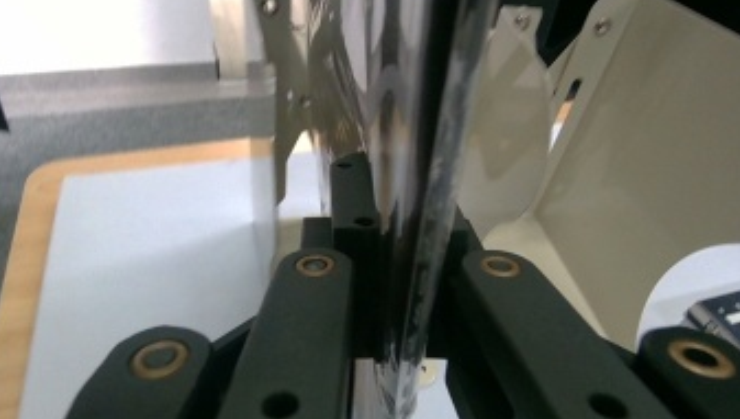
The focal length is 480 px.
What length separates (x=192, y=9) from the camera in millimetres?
1520

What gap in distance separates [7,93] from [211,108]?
2.109ft

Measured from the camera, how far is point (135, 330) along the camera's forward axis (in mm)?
259

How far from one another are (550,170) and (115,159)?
33.7 cm

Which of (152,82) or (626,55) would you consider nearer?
(626,55)

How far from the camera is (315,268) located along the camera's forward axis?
0.077 metres

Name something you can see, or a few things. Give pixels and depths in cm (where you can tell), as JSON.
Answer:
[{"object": "thin glossy magazine", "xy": [427, 156]}, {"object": "rack", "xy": [675, 176], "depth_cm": 24.5}]

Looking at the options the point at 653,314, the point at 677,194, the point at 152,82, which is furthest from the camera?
the point at 152,82

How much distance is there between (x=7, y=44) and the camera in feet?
4.539

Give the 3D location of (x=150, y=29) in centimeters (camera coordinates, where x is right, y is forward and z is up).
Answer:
(-72.1, 151.0, 59.1)

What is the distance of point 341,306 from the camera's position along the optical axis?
0.221 feet

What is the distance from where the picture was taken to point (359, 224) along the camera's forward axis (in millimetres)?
87

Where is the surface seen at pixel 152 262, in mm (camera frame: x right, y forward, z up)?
(-137, 294, -33)

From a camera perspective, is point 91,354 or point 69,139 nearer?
point 91,354

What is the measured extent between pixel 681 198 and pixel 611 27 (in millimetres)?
102

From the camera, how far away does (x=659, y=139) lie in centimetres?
25.4

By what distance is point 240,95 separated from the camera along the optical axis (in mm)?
1660

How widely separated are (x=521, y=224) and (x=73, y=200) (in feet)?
1.062
